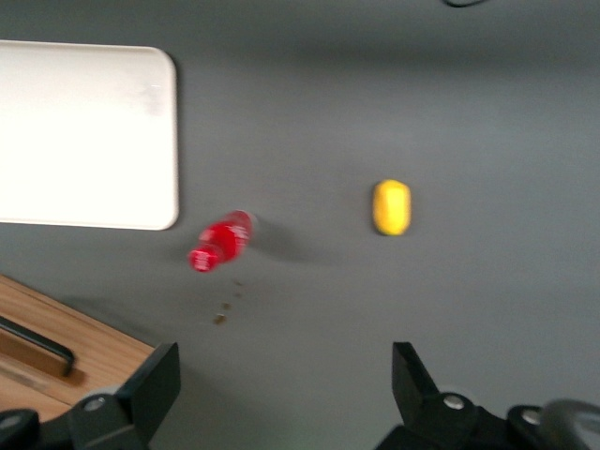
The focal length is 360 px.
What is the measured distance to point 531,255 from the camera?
1.871 ft

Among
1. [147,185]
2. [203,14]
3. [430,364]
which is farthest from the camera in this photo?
[430,364]

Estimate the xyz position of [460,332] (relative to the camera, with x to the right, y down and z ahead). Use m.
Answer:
(0.260, 0.178, 0.597)

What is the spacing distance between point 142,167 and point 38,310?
0.28m

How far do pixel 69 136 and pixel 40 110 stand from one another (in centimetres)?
5.5

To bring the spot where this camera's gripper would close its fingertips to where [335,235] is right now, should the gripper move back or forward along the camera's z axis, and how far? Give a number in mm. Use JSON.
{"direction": "forward", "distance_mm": 414}

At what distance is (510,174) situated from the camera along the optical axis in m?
0.55

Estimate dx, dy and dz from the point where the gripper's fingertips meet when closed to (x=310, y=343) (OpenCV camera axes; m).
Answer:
(0.020, 0.145, 0.450)

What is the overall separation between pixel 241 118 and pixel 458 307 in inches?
17.97

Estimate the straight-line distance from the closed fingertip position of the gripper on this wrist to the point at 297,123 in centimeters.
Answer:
43.4

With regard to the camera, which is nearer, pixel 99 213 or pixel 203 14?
pixel 203 14

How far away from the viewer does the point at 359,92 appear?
0.53 meters

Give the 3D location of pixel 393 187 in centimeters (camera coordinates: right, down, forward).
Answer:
(12.7, -5.5, 51.5)

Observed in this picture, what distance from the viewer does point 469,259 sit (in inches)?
22.55

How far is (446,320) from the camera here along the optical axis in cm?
59.3

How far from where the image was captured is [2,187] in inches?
22.13

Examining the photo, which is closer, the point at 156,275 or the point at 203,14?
the point at 203,14

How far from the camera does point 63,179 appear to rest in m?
0.56

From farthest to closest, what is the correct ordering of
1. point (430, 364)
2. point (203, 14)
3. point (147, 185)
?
point (430, 364) → point (147, 185) → point (203, 14)

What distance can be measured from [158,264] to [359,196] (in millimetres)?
339

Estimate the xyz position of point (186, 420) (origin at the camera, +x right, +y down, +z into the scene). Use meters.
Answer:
(-0.210, 0.347, 0.636)

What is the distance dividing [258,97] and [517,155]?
1.304ft

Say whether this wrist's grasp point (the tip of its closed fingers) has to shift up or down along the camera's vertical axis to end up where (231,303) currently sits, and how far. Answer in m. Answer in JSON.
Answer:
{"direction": "down", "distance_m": 0.075}

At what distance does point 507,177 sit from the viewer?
0.55 metres

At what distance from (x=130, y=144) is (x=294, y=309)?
1.193 feet

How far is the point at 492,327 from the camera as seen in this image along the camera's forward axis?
59.5 centimetres

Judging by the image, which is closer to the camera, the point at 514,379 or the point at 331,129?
the point at 331,129
